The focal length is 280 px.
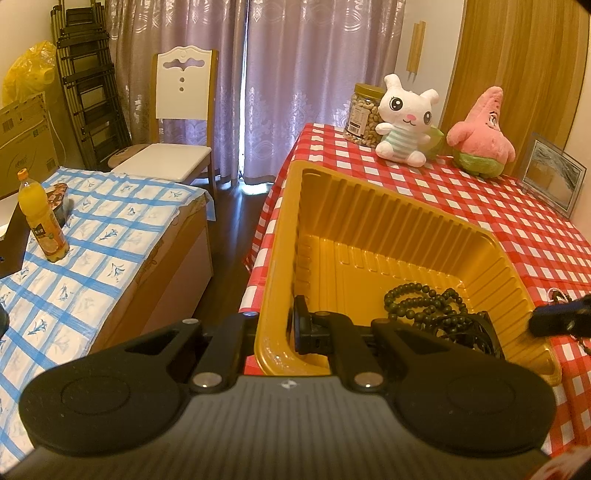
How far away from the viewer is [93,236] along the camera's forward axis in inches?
25.92

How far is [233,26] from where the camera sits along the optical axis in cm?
115.9

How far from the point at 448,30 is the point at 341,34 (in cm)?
81.5

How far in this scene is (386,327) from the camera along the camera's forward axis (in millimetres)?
84

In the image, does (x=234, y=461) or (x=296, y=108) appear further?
(x=296, y=108)

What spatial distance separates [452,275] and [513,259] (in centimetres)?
17.3

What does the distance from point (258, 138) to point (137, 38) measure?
1.10 meters

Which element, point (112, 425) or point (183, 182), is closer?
point (112, 425)

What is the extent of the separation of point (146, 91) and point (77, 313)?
1575mm

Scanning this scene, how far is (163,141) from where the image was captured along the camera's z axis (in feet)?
5.38

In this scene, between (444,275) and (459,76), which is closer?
(444,275)

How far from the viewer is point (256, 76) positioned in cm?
135.4

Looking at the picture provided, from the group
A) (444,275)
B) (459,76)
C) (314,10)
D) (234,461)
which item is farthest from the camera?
(314,10)

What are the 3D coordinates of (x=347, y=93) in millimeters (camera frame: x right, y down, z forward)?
(324, -775, 1360)

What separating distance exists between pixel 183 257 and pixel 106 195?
37.1 centimetres

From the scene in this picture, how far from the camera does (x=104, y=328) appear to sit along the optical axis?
46.8 centimetres

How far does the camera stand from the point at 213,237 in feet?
4.65

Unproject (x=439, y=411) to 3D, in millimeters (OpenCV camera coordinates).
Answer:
(32, 38, 43)

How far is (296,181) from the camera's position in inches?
8.54

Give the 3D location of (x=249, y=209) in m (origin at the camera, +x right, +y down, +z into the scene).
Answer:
(-0.235, -0.143, 1.645)

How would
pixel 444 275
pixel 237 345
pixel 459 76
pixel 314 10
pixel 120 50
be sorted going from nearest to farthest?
1. pixel 237 345
2. pixel 444 275
3. pixel 459 76
4. pixel 314 10
5. pixel 120 50

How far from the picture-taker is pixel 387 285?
0.835 feet

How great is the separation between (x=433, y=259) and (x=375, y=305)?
11.3 cm
